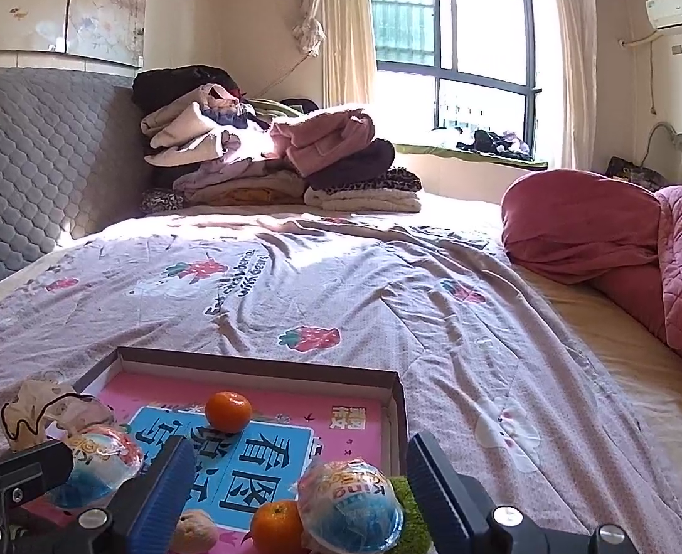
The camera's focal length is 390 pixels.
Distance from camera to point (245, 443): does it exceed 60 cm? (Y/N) N
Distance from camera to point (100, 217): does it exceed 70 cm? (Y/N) Y
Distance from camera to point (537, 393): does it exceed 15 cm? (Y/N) Y
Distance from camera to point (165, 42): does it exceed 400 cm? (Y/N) N
